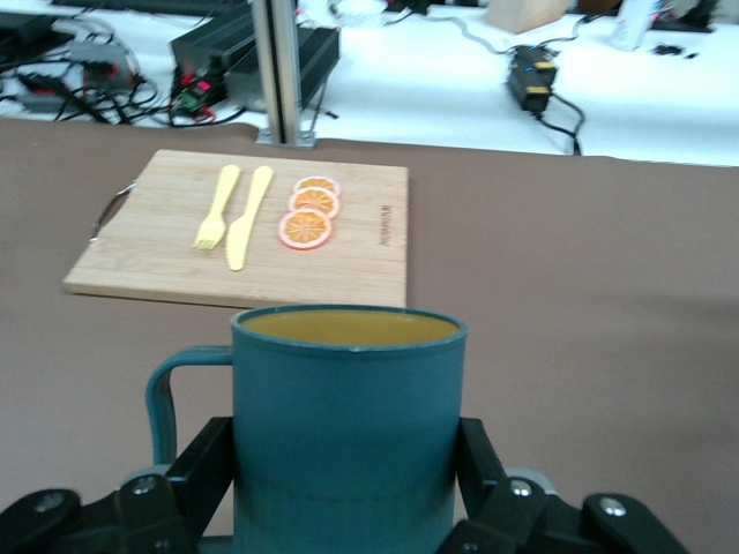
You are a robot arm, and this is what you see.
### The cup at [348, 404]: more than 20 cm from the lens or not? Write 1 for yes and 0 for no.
0

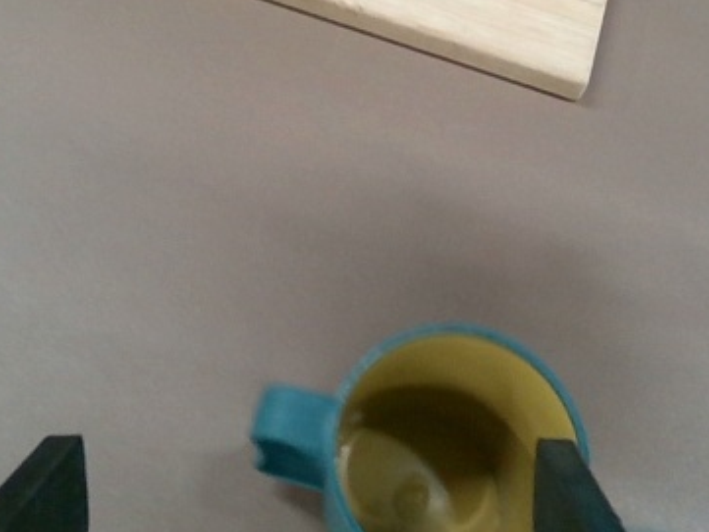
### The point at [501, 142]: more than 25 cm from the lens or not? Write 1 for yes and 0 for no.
1

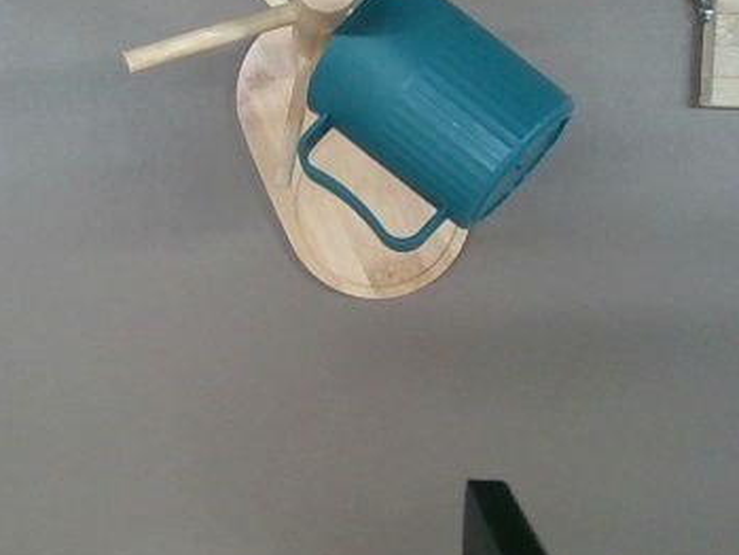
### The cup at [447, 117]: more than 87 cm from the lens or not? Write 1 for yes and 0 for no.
0

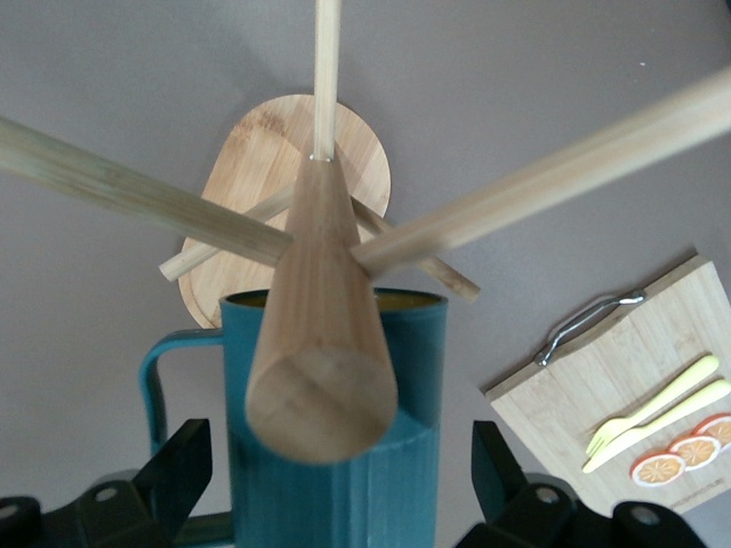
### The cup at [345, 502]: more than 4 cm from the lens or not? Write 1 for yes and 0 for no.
1

